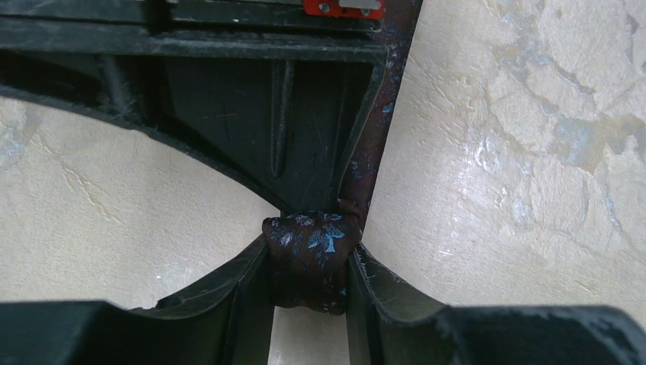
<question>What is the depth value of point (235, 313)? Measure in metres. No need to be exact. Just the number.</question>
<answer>0.07</answer>
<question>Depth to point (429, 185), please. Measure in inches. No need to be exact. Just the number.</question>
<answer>6</answer>
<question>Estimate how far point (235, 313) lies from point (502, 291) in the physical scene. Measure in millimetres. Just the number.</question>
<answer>133</answer>
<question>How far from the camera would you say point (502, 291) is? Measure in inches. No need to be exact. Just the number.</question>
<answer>6</answer>
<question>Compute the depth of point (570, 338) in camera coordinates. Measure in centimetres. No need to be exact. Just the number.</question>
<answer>3</answer>
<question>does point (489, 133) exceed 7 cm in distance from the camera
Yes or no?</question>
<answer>yes</answer>
